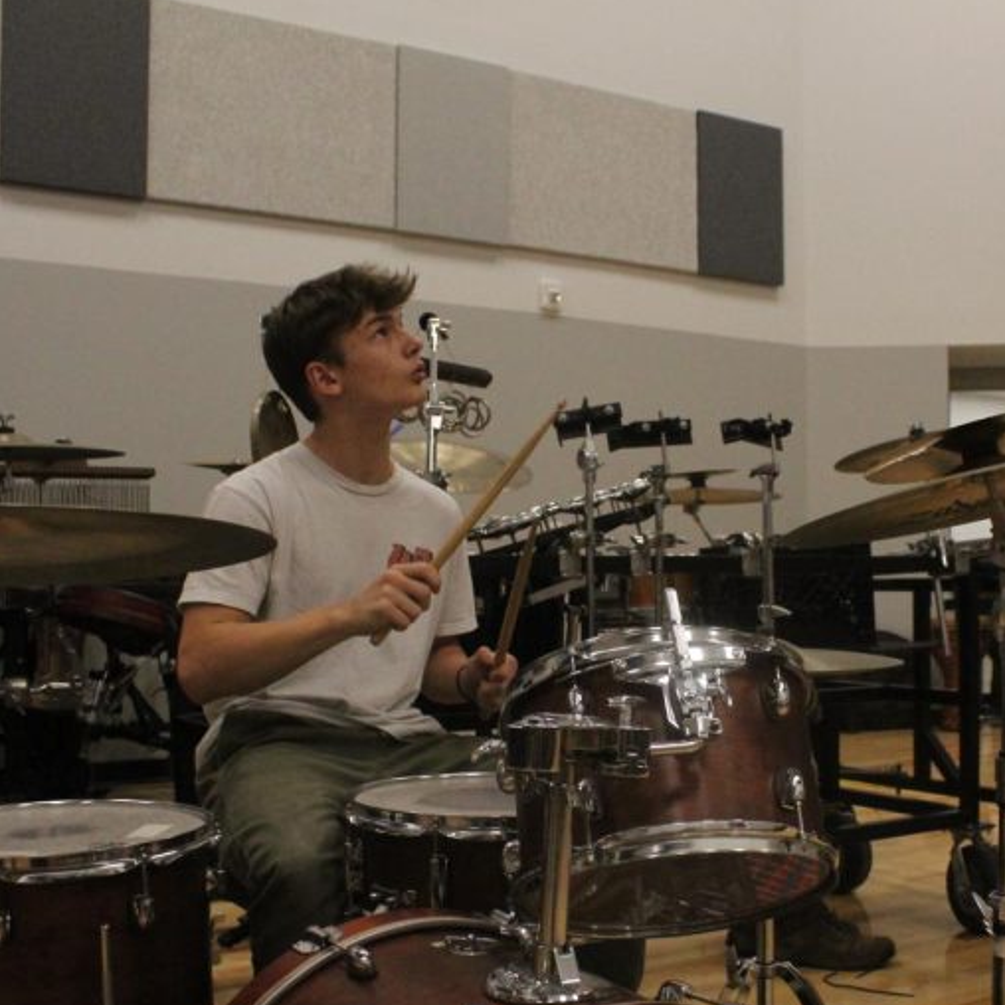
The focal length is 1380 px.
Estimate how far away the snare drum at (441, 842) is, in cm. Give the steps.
Edge pixels: (346, 842), (513, 842)
Real size ~ 22.6 cm
Size in pixels = 513 - 346 = 167 px
Distance from the camera = focal length * real size / size in pixels = 1380 * 22.6 / 167 = 186.8 cm
